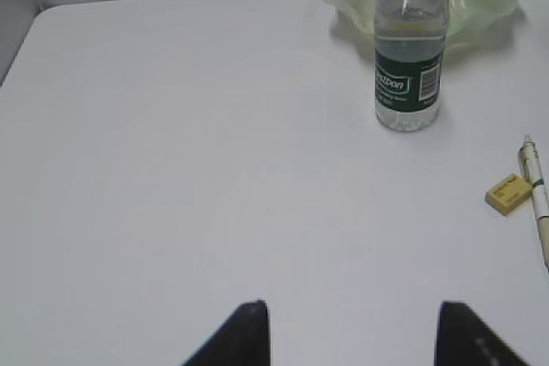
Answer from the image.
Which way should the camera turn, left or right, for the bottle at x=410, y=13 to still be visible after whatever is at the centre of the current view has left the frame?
Right
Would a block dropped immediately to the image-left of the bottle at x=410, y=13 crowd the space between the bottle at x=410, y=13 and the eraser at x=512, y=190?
No
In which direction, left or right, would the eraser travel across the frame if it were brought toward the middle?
Left
